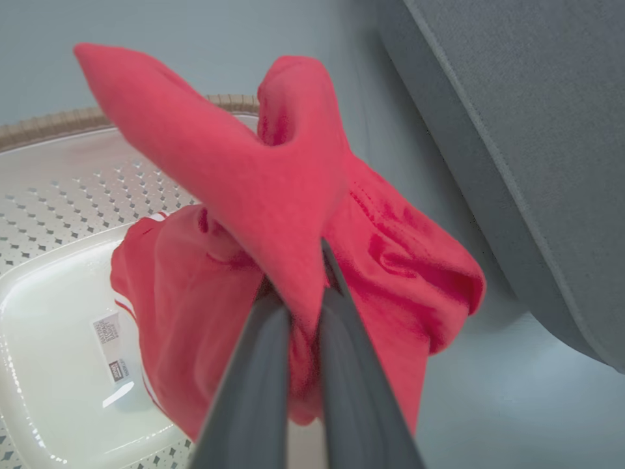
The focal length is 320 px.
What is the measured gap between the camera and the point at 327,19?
1.538ft

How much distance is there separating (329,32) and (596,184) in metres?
0.398

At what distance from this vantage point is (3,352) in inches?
9.55

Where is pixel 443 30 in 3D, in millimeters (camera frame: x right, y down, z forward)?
(133, -208, 313)

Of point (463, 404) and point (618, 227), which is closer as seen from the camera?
point (618, 227)

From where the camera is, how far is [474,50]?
0.294m

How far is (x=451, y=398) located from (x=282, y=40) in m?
0.513

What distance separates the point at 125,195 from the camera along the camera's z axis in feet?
0.772

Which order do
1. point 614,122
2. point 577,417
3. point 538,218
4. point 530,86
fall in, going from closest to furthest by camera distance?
point 614,122, point 530,86, point 538,218, point 577,417

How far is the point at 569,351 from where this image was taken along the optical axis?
1.509 ft

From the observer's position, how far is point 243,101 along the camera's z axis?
0.190 metres

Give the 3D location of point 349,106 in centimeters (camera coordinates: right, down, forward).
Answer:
(5.2, -18.1, 44.2)

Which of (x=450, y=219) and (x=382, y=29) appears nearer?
(x=382, y=29)

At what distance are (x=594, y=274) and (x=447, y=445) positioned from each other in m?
0.245

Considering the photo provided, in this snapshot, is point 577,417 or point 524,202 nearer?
point 524,202

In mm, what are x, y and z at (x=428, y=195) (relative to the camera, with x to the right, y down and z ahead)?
(165, -56, 451)

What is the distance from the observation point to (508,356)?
1.384ft

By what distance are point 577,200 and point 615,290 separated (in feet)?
0.272

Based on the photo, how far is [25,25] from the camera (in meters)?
0.315

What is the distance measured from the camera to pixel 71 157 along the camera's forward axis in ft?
0.581

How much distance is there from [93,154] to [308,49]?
1.181 ft

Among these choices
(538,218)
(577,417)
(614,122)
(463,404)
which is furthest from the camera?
(577,417)

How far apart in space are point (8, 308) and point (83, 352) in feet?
0.225
